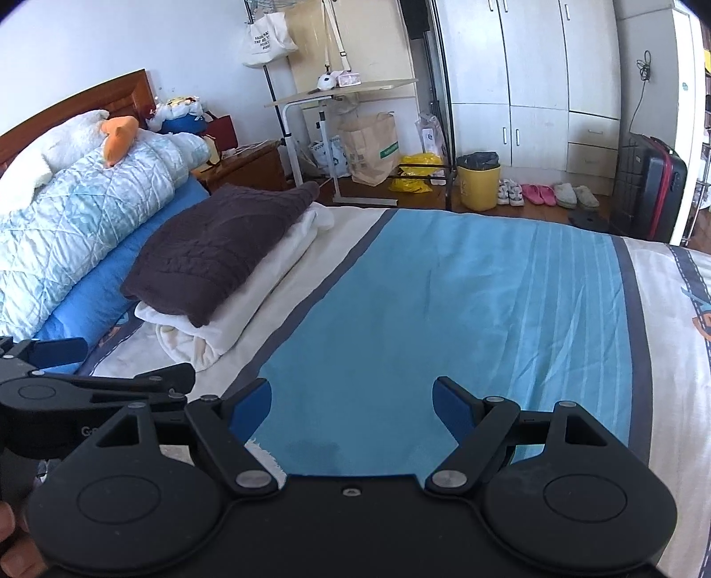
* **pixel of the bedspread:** (x=444, y=311)
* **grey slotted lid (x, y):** not in this picture
